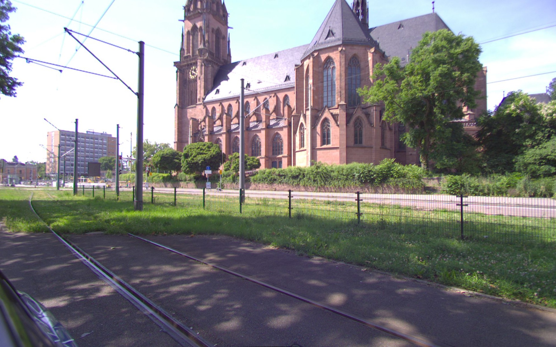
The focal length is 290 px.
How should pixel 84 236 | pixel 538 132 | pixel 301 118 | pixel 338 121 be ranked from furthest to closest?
pixel 301 118
pixel 338 121
pixel 538 132
pixel 84 236

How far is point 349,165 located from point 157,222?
86.2ft

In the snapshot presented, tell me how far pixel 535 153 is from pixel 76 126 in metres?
42.5

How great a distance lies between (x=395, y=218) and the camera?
11158mm

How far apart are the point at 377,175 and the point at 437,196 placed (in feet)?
19.1

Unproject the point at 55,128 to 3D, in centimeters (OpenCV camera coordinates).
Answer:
(-2027, -400, 2679)

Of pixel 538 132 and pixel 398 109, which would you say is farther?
pixel 398 109

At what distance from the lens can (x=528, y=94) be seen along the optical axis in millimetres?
26482

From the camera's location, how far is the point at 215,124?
7044 centimetres

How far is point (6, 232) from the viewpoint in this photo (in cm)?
847

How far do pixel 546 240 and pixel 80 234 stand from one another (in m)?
11.4

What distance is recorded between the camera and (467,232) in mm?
7649

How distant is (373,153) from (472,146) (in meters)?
11.3

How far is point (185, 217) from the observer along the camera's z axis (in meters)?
10.7

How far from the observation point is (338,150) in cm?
4009

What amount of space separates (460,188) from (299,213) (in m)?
21.4

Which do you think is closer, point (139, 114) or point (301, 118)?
point (139, 114)

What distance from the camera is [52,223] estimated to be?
9733 millimetres

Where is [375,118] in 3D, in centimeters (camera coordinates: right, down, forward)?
(1416, -725, 4023)

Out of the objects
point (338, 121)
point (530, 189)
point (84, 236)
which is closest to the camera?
point (84, 236)

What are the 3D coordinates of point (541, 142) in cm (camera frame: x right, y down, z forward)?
(2424, -260, 2611)

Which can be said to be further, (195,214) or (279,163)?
(279,163)

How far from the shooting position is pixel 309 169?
1403 inches
